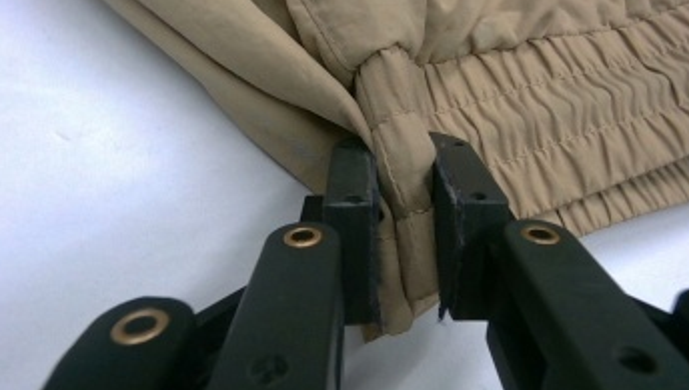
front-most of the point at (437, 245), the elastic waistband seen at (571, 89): The point at (437, 245).
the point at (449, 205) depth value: 0.09 m.
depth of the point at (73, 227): 0.10 m.
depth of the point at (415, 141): 0.10 m.
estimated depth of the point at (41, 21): 0.12 m.
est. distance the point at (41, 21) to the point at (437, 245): 0.12 m.
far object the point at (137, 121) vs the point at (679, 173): The point at (679, 173).
